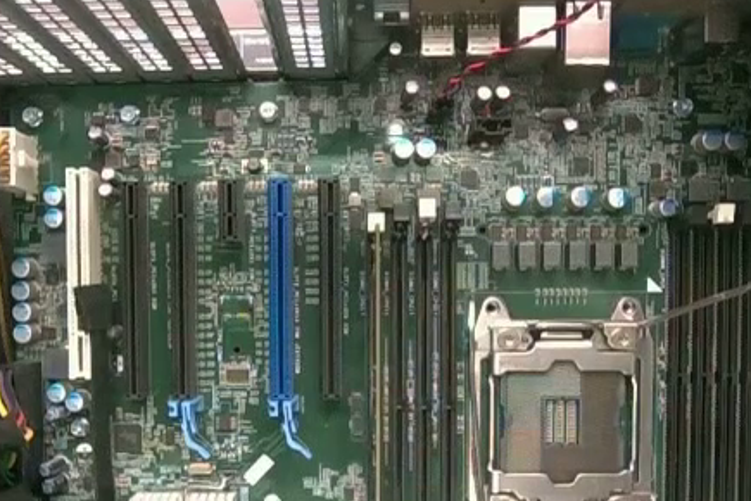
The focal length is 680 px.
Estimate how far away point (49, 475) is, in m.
0.285
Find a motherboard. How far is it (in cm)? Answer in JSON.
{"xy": [396, 280], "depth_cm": 27.9}
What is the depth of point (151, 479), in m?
0.290
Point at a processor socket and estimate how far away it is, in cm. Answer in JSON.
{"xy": [561, 396], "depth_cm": 28.1}
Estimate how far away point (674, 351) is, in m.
0.278
